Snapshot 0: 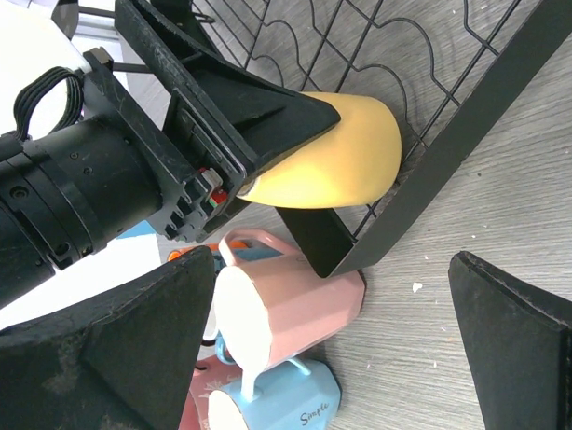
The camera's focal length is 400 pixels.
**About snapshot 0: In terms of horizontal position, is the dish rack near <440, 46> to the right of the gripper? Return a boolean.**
True

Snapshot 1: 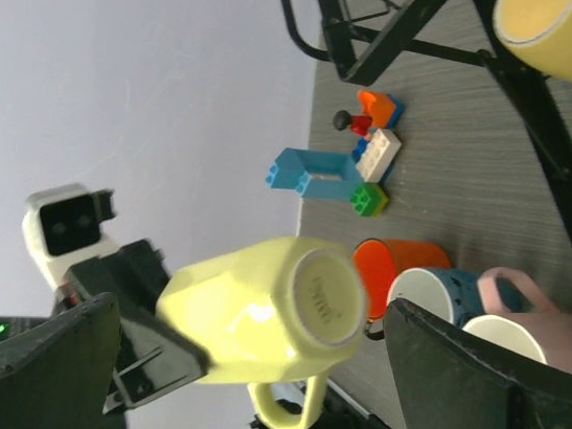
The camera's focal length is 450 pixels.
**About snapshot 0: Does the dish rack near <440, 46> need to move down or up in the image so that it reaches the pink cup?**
Down

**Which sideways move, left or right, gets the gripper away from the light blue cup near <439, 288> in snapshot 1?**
Left

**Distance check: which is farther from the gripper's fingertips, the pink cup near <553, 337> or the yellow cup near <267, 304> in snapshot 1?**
The pink cup

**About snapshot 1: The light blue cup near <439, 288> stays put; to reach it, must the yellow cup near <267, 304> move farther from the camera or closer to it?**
Farther

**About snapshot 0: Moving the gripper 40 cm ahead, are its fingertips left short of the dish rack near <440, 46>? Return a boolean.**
False

